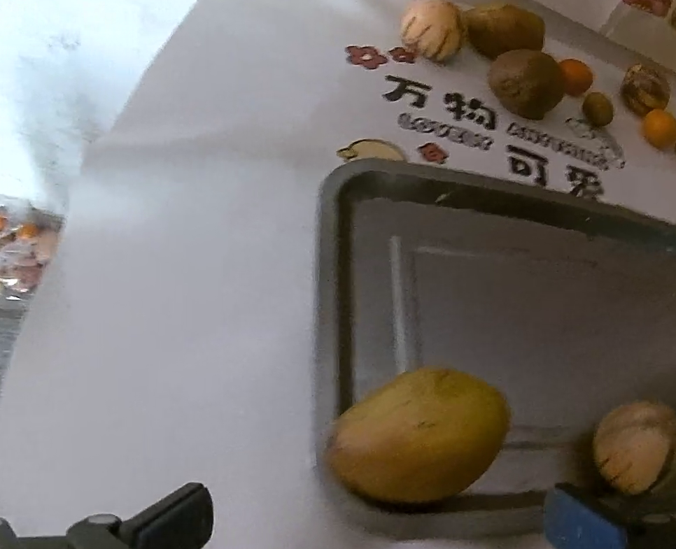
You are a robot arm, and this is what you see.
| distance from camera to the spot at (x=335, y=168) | 29.0 cm |
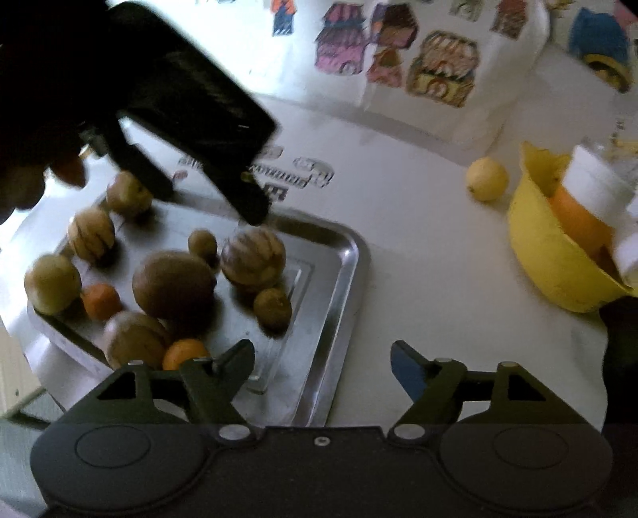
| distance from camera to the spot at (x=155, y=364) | 16.8 cm |
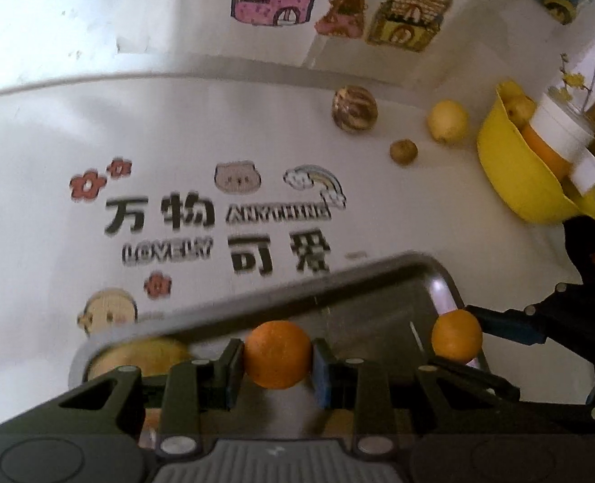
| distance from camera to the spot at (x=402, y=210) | 31.4 cm |
